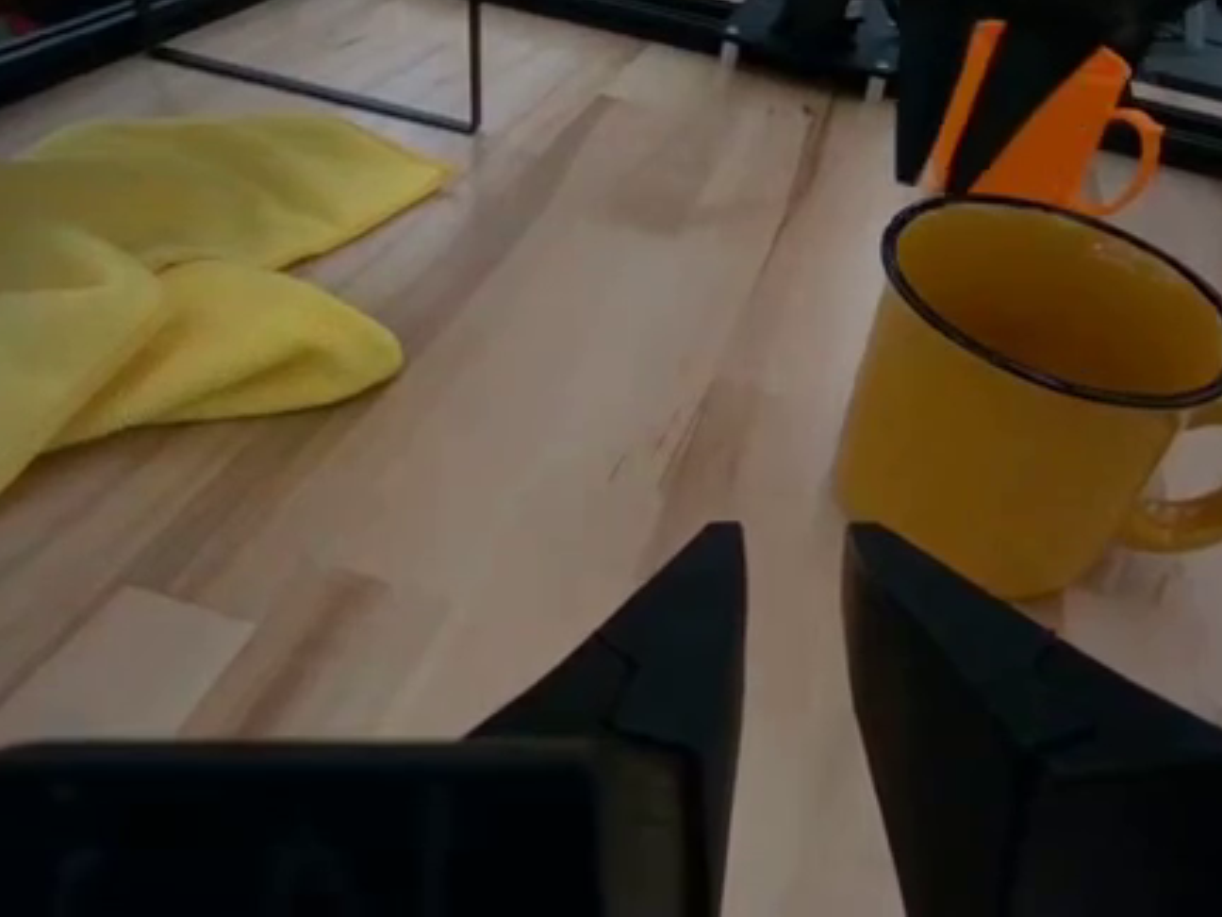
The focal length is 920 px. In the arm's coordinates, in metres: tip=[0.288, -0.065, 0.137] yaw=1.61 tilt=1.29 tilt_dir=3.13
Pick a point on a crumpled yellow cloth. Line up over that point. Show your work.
Crumpled yellow cloth: at (97, 321)
Going straight down, the gripper lands: below the picture
Gap right in the picture ≈ -0.188 m
Gap up in the picture ≈ 0.165 m
Picture right, in the arm's axes = (cos(yaw), sin(yaw)) = (cos(1.61), sin(1.61)) = (-0.039, 0.999)
Picture up, in the arm's axes = (-sin(yaw), cos(yaw)) = (-0.999, -0.039)
Move = gap right × picture right + gap up × picture up = -0.188 × (-0.039, 0.999) + 0.165 × (-0.999, -0.039) = (-0.158, -0.194) m
New position = tip + move = (0.288, -0.065) + (-0.158, -0.194) = (0.130, -0.259) m
Distance to move = √((-0.158)² + (-0.194)²) = 0.250 m
Already lined up (within 0.02 m)? 0.250 ≥ 0.02, so no
